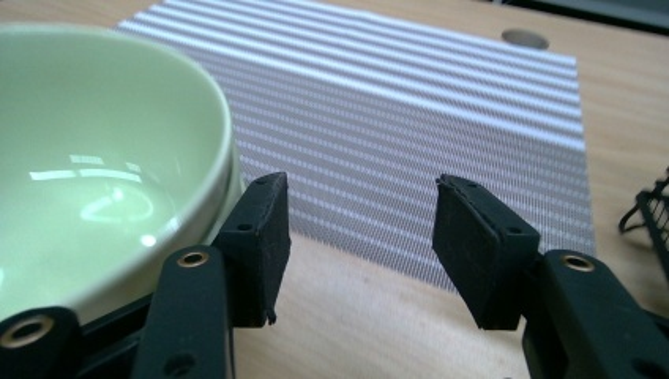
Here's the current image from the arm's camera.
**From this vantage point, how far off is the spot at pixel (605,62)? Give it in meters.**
0.342

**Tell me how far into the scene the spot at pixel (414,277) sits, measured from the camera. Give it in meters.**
0.181

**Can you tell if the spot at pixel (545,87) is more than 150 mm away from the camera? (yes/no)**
yes

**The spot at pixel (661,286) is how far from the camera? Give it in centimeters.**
18.3

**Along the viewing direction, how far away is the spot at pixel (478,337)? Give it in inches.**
6.4

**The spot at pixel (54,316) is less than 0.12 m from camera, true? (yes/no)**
yes

